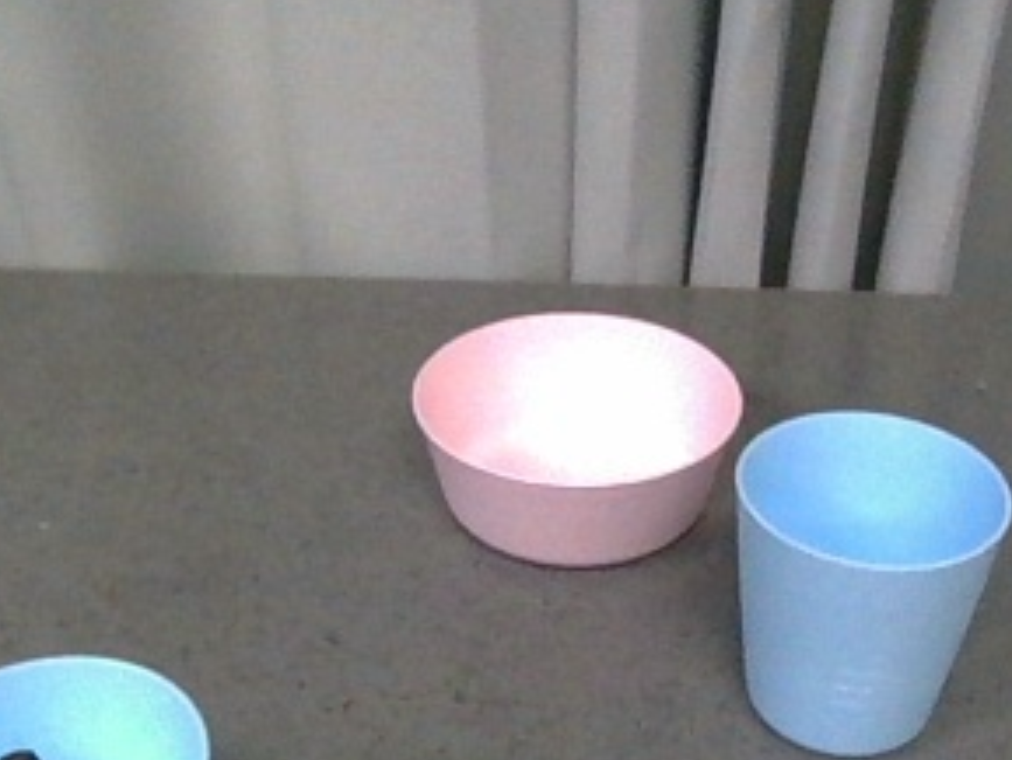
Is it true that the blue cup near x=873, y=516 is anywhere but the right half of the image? no
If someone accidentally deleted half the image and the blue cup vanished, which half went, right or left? right
